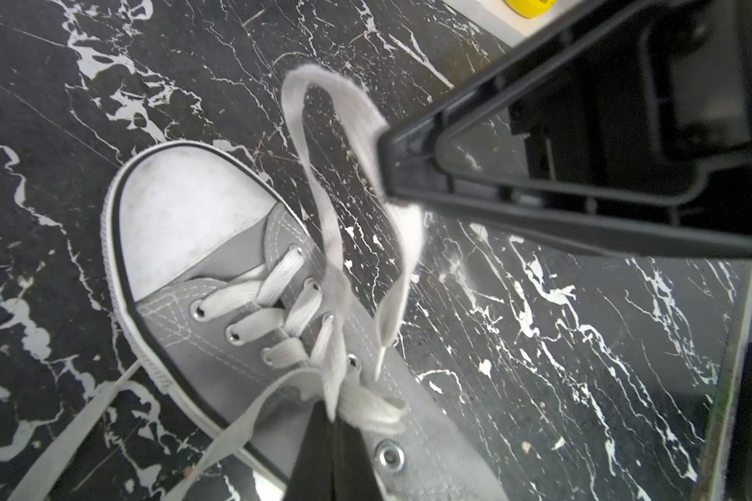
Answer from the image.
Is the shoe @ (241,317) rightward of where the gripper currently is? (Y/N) N
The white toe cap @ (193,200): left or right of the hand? Left
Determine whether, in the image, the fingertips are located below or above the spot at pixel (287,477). Above
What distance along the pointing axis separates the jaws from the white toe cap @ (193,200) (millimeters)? 51 millimeters
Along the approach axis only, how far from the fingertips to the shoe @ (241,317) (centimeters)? 2.7 centimeters
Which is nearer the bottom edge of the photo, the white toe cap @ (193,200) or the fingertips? The fingertips
